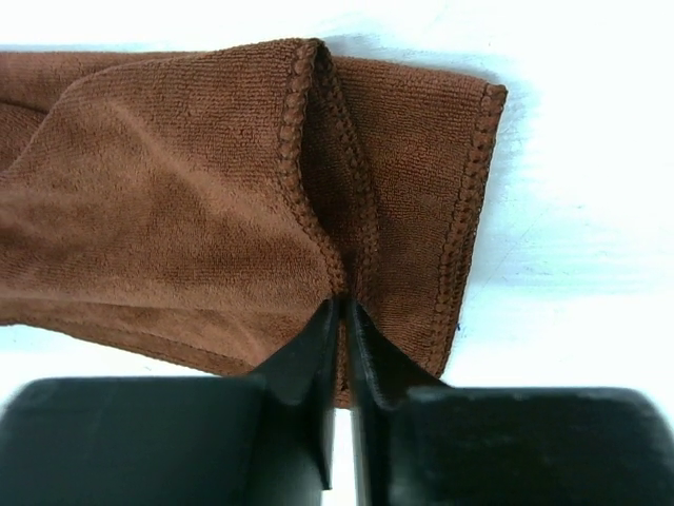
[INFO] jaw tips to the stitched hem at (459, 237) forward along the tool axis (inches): 0.4
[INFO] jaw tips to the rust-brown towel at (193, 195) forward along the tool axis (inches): 1.1
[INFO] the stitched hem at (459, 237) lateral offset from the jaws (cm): 3.9 right
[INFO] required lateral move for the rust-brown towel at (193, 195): left
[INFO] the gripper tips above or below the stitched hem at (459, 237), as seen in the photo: below
